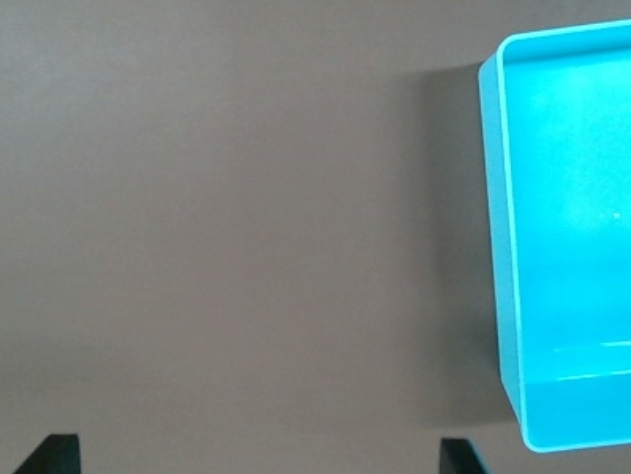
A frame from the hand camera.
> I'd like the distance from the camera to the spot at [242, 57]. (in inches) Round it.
21
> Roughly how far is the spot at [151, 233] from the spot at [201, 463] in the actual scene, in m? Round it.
0.23
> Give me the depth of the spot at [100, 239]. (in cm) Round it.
56
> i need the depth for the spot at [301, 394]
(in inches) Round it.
23
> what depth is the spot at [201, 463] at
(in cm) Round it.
59
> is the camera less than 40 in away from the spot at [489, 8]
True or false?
true
